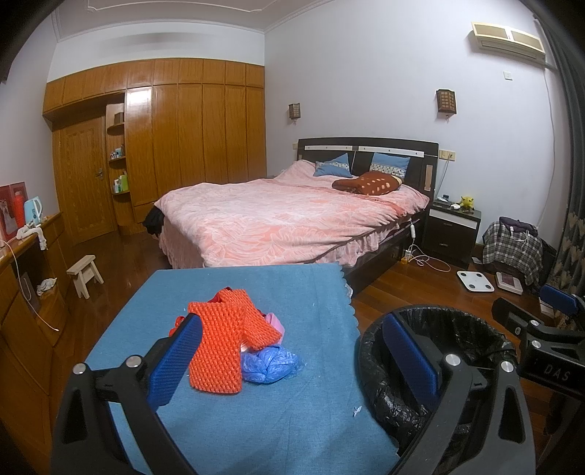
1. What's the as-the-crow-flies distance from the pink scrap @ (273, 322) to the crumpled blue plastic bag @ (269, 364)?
10.2 cm.
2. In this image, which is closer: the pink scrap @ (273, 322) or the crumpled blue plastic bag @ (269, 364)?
The crumpled blue plastic bag.
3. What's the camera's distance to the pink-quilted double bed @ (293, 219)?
101.9 cm.
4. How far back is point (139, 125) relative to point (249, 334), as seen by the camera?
174.6 cm.
